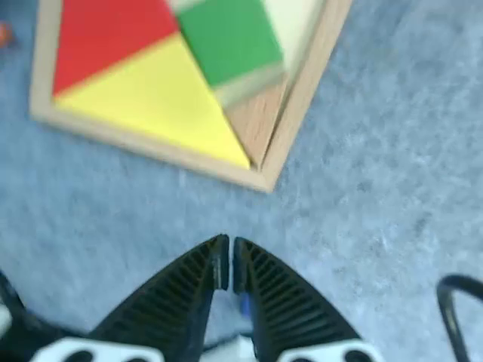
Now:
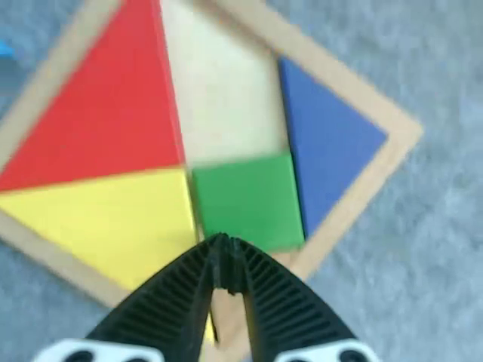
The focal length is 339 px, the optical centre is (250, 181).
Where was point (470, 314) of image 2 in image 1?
[461, 93]
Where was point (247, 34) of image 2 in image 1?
out of view
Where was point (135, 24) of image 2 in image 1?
out of view
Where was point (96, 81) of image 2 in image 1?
out of view
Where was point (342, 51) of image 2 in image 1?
out of view
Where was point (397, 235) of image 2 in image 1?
[380, 42]
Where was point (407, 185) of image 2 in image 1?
out of view
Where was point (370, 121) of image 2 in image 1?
out of view
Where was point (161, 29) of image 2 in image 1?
out of view
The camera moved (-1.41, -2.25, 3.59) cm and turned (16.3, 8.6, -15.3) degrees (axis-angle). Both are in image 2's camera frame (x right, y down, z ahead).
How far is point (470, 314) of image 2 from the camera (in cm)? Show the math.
Same point in image 1: (461, 93)
Lens distortion: small
With the camera's turn undone = (461, 93) rotated by (-16.3, -8.6, 15.3) degrees = (396, 240)
Shift in x = 396 − 470 = -74 px
Pixels from centre = 396 − 250 = 146 px
Depth = (focal length × move right − pixels from centre × move ahead) ÷ shift = (339 × (-1.41) − 146 × 3.59) ÷ (-74) = (-477.99 − 524.14) ÷ (-74) = -1002.13 ÷ (-74) = 13.5 cm
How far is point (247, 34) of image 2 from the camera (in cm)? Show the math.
Same point in image 1: out of view, so can't triangulate
Estimated depth ≈ 11.5 cm
